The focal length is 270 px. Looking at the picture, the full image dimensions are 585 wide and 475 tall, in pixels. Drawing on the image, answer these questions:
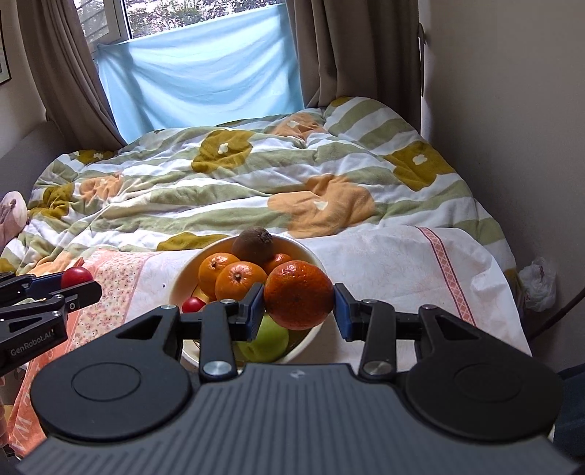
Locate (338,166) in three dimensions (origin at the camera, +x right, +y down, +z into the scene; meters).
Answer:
(0.134, -0.183, 0.834)

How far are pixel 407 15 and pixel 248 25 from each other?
807 millimetres

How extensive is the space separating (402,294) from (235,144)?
82.8 centimetres

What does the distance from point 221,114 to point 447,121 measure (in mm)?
1193

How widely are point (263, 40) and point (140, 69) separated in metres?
0.74

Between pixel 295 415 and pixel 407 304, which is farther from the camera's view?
pixel 407 304

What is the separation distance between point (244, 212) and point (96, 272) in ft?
1.39

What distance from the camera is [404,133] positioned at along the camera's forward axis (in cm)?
92.5

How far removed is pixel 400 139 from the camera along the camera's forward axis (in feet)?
3.02

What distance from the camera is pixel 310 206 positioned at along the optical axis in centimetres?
73.2

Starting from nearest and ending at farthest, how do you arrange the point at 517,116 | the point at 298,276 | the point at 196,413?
1. the point at 196,413
2. the point at 298,276
3. the point at 517,116

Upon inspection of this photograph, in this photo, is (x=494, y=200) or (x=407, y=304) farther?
(x=494, y=200)

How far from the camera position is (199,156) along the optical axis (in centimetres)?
100.3

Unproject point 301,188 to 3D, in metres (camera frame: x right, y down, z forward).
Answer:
(0.016, -0.108, 0.812)

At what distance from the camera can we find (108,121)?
1.26m

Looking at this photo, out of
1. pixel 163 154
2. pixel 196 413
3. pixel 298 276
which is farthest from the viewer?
pixel 163 154

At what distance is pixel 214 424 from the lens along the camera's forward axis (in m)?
0.04

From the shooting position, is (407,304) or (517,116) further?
(517,116)

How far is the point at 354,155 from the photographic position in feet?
2.75

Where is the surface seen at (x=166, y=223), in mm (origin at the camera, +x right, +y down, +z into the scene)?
(-408, -2, 792)

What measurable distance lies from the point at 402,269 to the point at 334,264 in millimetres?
95

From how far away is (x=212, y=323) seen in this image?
0.08m

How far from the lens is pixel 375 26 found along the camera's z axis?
0.99 m
